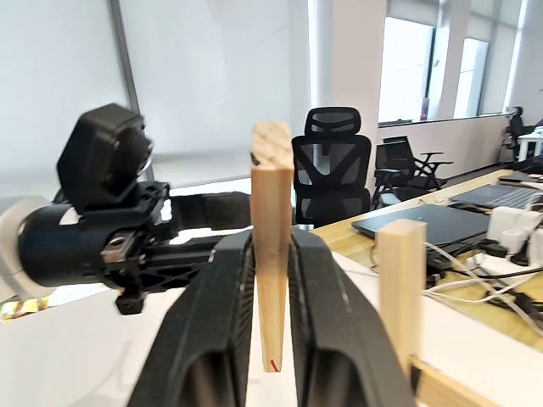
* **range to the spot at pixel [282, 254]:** 0.090 m
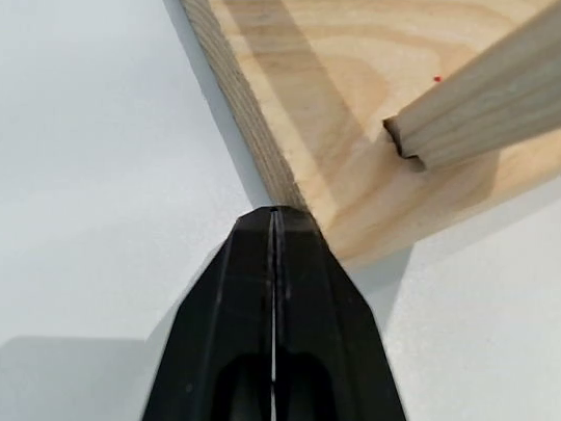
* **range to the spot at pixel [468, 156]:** 0.083 m
